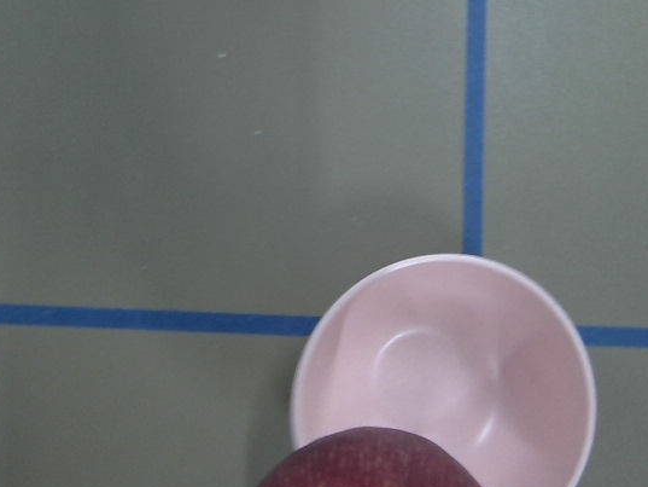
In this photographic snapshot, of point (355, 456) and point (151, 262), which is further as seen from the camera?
point (151, 262)

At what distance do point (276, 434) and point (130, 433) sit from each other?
0.068m

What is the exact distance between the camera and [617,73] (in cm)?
26.8

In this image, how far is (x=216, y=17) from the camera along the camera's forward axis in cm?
27.1

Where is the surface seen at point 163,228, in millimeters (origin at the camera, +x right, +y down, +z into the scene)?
(-76, -7, 265)

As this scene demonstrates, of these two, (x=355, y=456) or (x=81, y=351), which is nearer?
(x=355, y=456)

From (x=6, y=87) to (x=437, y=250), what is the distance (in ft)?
0.733

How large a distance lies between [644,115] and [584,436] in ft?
0.503

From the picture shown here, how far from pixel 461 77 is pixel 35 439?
26.5 centimetres

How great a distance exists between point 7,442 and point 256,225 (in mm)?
155

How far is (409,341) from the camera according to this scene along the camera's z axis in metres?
0.264

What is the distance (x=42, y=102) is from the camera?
27.3 cm

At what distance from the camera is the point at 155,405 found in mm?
263

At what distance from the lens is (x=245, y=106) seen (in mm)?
269

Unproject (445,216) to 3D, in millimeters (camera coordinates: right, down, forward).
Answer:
(58, -13, 265)

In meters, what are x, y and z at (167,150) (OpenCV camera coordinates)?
(-0.075, -0.044, 0.268)

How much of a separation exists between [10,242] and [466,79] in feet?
0.762

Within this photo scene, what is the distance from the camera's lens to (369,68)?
0.882 feet

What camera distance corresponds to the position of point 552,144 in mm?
267

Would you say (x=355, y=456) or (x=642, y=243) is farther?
(x=642, y=243)

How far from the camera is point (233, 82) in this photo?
0.269 m
